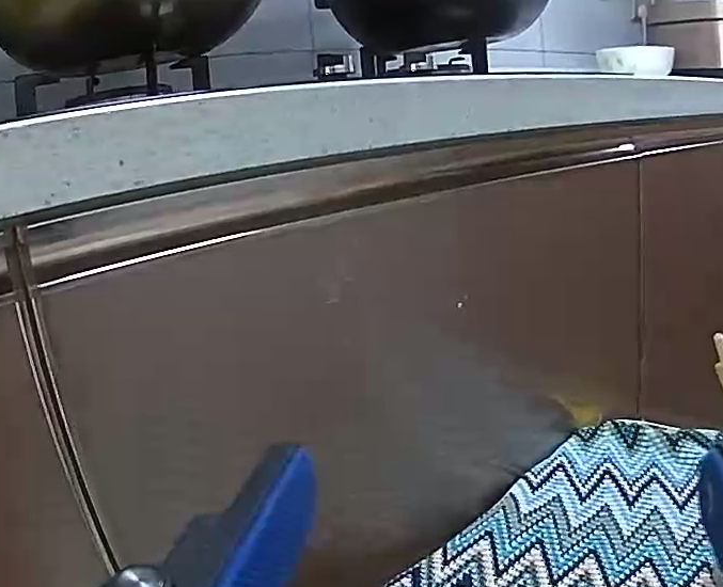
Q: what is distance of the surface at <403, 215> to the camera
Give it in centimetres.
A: 44.3 cm
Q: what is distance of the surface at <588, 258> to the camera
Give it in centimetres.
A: 58.5 cm
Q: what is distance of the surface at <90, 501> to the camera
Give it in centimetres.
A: 33.8 cm
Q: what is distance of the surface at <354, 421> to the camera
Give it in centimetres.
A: 44.5 cm
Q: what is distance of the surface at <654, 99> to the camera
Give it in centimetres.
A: 60.7 cm
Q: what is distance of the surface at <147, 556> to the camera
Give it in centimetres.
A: 36.3 cm
